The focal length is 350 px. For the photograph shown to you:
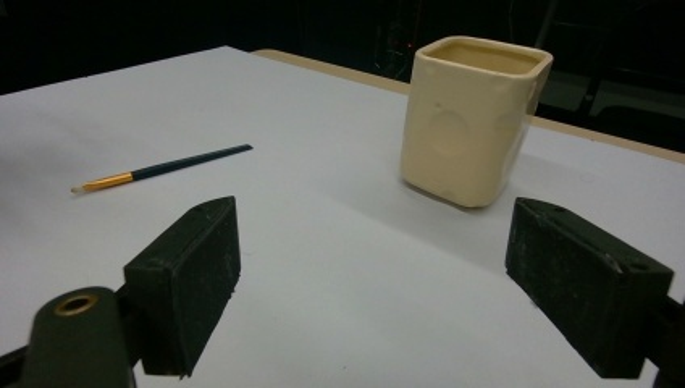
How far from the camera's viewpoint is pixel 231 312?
0.654 feet

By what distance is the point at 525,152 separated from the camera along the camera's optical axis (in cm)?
36.0

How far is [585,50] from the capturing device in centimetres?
139.9

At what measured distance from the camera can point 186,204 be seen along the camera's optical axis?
275 millimetres

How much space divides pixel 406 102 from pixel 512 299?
30.8cm

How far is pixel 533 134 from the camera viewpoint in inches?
15.44

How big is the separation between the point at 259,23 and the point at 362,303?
5.109 ft

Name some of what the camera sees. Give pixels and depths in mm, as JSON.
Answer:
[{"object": "paintbrush", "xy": [163, 170], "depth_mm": 308}, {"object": "cup", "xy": [475, 118], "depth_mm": 232}]

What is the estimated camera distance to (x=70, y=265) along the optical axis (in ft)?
0.73

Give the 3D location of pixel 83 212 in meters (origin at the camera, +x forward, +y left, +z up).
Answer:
(0.264, 0.195, -0.015)

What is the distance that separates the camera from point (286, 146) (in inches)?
14.01

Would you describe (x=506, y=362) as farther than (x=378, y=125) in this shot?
No

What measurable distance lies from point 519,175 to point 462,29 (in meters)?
1.74

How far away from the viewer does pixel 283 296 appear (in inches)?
8.24

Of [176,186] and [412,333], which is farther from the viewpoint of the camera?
[176,186]

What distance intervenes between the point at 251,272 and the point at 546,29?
5.262 feet

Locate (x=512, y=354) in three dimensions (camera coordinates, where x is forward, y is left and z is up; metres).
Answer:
(0.184, -0.091, -0.085)

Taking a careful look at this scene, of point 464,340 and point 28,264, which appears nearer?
point 464,340
